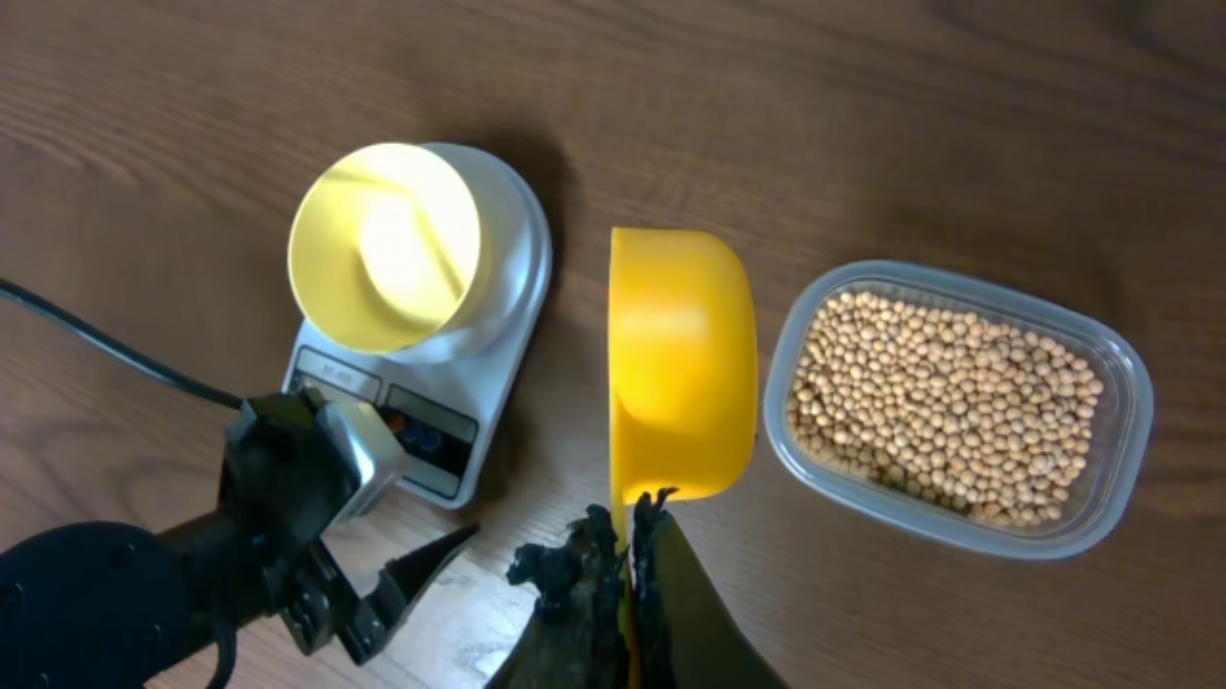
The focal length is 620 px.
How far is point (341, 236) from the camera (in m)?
0.38
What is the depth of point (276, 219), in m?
0.46
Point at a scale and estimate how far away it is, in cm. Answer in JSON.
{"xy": [435, 383], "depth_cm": 39.5}
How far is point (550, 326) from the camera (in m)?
0.41
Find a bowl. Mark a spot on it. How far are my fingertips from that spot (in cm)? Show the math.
Where the fingertips would meet: at (605, 569), depth ≈ 9.5 cm
Bowl: at (930, 288), depth ≈ 30.2 cm
Forward = object depth − fingertip depth = 30.2 − 9.5 = 20.7 cm
Right of the fingertips ≈ 15.8 cm
Down from the fingertips ≈ -6.1 cm
Distance = √(forward² + right² + down²) = √(20.7² + 15.8² + (-6.1)²) = 26.7 cm
